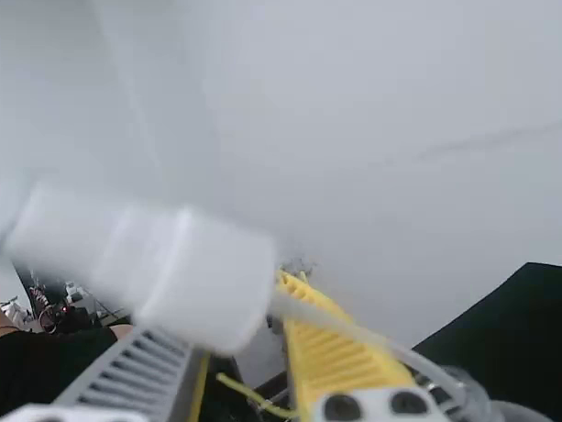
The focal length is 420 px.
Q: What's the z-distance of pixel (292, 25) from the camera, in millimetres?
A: 963 mm
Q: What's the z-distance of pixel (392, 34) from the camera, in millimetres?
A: 818 mm
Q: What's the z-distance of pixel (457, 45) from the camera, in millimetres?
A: 740 mm
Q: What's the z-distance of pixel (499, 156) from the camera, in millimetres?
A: 755 mm
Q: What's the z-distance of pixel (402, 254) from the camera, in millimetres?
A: 1014 mm
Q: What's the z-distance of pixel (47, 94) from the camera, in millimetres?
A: 1161 mm
